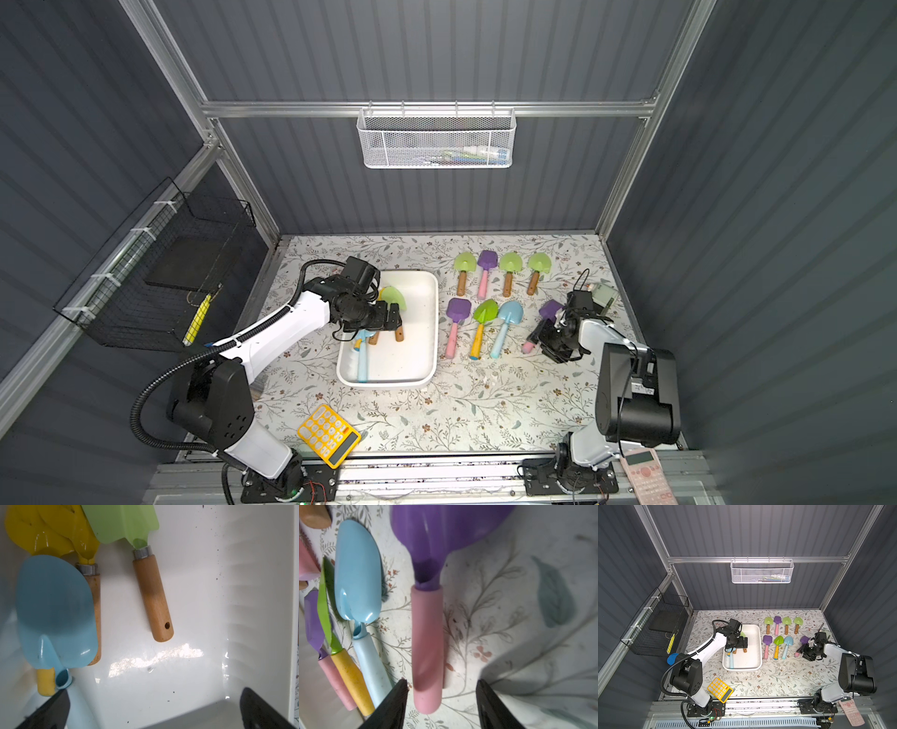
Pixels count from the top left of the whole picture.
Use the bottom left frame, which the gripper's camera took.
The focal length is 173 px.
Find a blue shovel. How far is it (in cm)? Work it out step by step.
Location: (54, 611)
Endpoints: (26, 658), (96, 652)
Size in the image = √((96 − 26)² + (658 − 652)²) = 70 px
True size ≈ 5.7 cm
Distance from the camera = focal length × true size ÷ size in the image = 173 × 5.7 ÷ 70 = 14.1 cm
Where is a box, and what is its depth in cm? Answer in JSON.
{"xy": [200, 565], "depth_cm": 19.4}
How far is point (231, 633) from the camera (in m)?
0.21
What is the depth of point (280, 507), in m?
0.14
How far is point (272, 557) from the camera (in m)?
0.15
